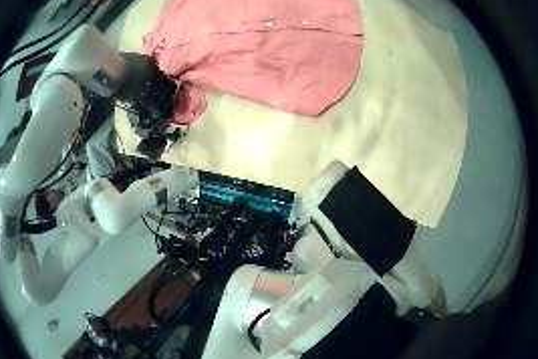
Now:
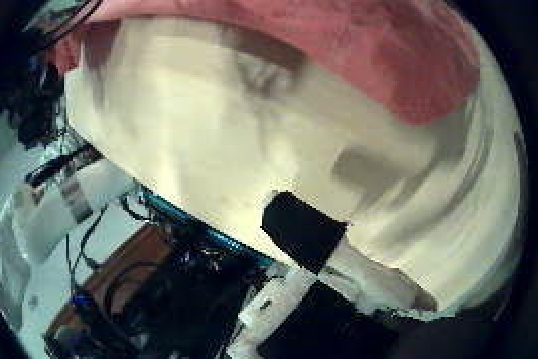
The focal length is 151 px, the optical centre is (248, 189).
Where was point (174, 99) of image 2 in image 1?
[240, 125]
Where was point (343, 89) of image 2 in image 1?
[295, 114]
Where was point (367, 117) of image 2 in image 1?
[304, 119]
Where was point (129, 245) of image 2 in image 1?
[157, 268]
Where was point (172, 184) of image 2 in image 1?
[235, 164]
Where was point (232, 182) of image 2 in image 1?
[266, 153]
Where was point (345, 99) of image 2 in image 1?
[297, 116]
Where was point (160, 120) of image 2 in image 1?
[232, 134]
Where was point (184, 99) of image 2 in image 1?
[245, 125]
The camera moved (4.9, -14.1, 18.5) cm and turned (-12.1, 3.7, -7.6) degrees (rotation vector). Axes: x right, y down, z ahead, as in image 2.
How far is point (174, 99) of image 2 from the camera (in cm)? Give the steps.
Match in image 1: (240, 125)
Lens distortion: too large to triangulate
Estimated depth ≈ 11.1 cm
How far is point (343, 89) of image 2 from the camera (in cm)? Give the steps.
Match in image 1: (295, 114)
Lens distortion: too large to triangulate
Estimated depth ≈ 6.6 cm
